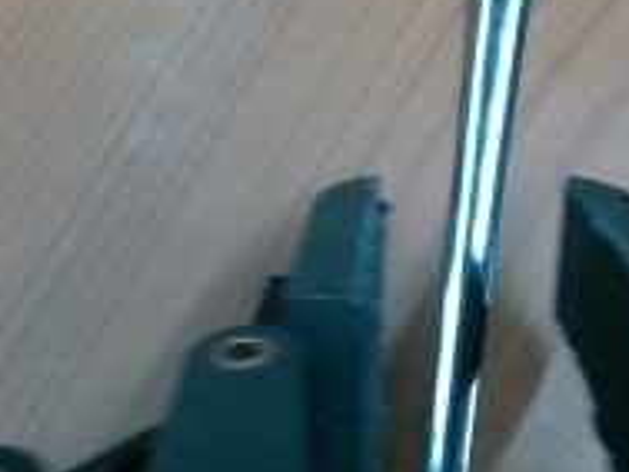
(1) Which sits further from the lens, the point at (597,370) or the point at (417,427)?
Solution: the point at (417,427)
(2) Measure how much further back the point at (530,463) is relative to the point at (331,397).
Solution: 1.3 inches
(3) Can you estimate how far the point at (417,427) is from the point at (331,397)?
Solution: 1.5 inches
